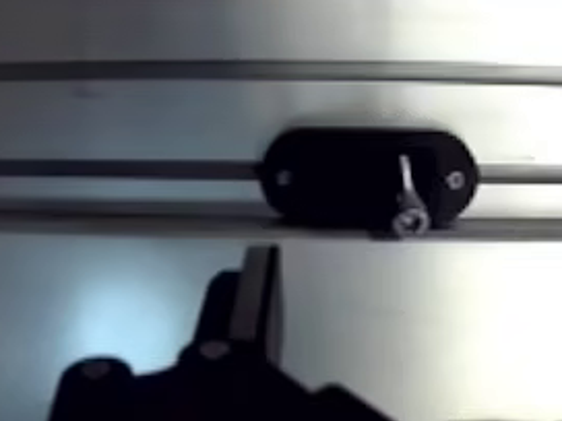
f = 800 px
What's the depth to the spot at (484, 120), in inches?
I'd estimate 14.7 in.
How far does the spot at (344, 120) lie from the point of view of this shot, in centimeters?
Estimated at 37.8 cm.
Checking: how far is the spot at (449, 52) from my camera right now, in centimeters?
36.3 cm from the camera.
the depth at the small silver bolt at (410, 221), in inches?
Looks like 13.5 in.
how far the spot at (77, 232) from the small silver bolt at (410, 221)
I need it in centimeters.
Straight line: 16.6 cm.
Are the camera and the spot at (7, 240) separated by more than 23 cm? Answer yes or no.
Yes
